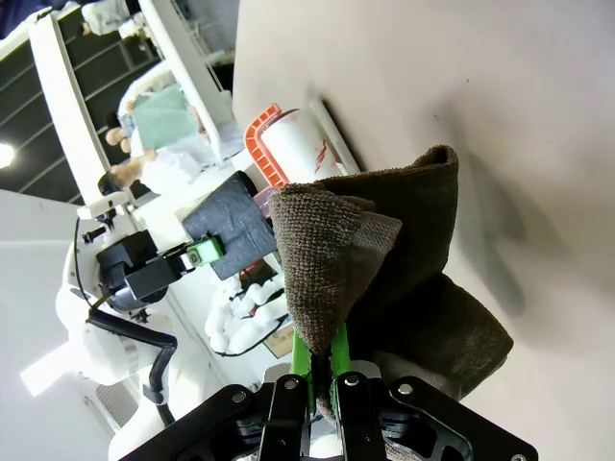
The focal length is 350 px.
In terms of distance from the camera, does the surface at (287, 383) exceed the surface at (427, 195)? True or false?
false
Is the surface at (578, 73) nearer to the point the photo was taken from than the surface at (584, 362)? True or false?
true
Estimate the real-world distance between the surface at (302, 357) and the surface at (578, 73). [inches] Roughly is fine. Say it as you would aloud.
six inches
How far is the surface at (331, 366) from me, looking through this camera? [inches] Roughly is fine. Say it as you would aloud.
five inches
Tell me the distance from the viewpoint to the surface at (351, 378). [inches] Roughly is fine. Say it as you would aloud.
four inches
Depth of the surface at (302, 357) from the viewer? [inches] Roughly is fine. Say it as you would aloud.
five inches
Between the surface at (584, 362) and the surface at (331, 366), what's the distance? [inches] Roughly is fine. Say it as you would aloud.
seven inches
